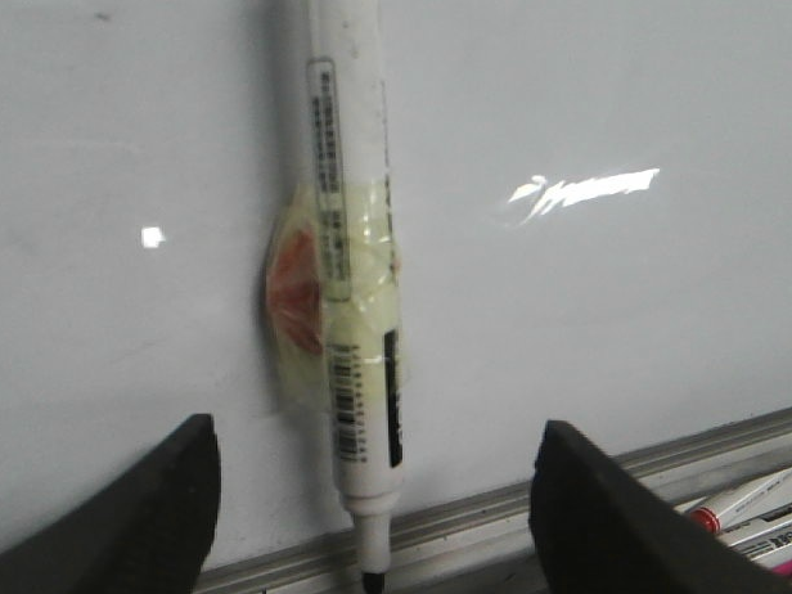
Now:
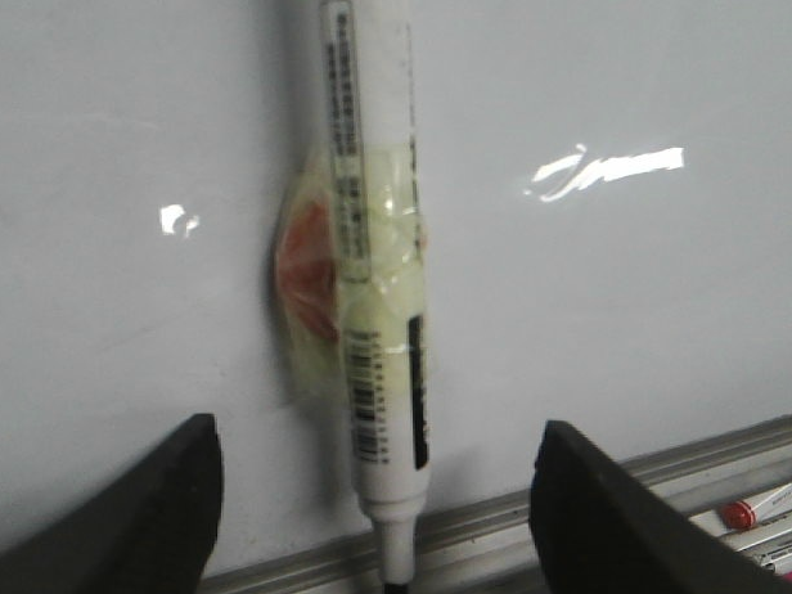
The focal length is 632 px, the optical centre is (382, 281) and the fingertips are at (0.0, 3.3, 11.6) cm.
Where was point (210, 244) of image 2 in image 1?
[207, 268]
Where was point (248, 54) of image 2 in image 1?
[243, 103]
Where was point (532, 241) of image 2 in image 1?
[499, 260]
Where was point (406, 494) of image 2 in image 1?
[383, 489]
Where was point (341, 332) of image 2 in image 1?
[324, 345]
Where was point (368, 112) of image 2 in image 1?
[348, 155]
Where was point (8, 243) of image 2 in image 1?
[28, 267]
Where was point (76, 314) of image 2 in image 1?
[86, 330]
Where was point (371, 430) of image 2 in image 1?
[351, 432]
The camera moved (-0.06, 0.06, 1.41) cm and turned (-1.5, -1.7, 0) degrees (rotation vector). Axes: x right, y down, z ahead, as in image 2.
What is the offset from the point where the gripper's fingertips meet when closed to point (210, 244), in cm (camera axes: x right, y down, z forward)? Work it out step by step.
Same point in image 1: (207, 268)
Lens distortion: small
Corrected for the turn = (207, 268) rotated by (1.5, 1.7, 0) degrees = (227, 252)
Shift in x = 227 - 210 = 17 px
Pixels from centre = 227 - 382 = -155 px
Depth = (focal length · move right - pixels from centre · move ahead) / shift = (632 · (-0.06) - (-155) · 1.41) / 17 = (-37.92 - (-218.55)) / 17 = 180.63 / 17 = 10.6 cm
Right of the camera = (x - centre x) · depth / focal length = (210 - 382) · 10.6 / 632 = -2.9 cm
Down from the camera = (y - centre y) · depth / focal length = (244 - 281) · 10.6 / 632 = -0.6 cm
From the fingertips = (right, down, depth) - fingertips = (-2.9, -0.6, 10.6) - (0.0, 3.3, 11.6) = (-2.9, -3.9, -1.0) cm
Between the fingers? no
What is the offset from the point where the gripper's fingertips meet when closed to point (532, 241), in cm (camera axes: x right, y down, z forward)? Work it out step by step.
Same point in image 1: (499, 260)
Lens distortion: small, but there's too little parallax to triangulate reliably
Depth by eye ≈ 13.7 cm
Right of the camera = (x - centre x) · depth / focal length = (532 - 382) · 13.7 / 632 = 3.3 cm
Down from the camera = (y - centre y) · depth / focal length = (241 - 281) · 13.7 / 632 = -0.9 cm
From the fingertips = (right, down, depth) - fingertips = (3.3, -0.9, 13.7) - (0.0, 3.3, 11.6) = (3.3, -4.2, 2.1) cm
Between the fingers? no
